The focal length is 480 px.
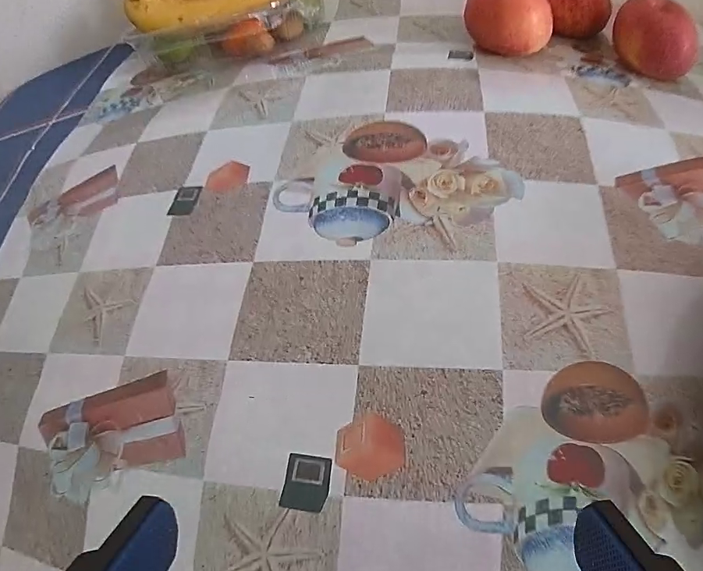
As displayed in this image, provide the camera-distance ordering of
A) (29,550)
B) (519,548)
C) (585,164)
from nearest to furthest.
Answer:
1. (519,548)
2. (29,550)
3. (585,164)

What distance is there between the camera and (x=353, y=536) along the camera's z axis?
18.2 centimetres

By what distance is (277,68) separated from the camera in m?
0.396

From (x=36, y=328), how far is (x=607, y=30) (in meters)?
0.565

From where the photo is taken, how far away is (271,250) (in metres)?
0.279

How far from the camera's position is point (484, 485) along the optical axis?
0.186 metres

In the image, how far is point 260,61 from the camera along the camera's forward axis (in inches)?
16.24

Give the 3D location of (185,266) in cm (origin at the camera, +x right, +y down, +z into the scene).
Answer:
(-10.2, -1.4, 28.3)

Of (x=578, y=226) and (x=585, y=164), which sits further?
(x=585, y=164)

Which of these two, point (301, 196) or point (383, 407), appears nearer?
point (383, 407)

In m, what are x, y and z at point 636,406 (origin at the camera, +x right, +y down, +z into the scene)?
(0.136, 0.053, 0.194)

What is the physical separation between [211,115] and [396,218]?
197 mm

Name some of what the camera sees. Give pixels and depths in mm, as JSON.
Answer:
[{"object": "checkered table", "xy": [302, 310], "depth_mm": 251}]

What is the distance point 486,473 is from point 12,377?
299 millimetres

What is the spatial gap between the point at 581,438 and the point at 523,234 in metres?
0.119

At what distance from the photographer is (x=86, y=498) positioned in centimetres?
20.8

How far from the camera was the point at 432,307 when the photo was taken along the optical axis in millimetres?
240

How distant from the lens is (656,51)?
0.306 m
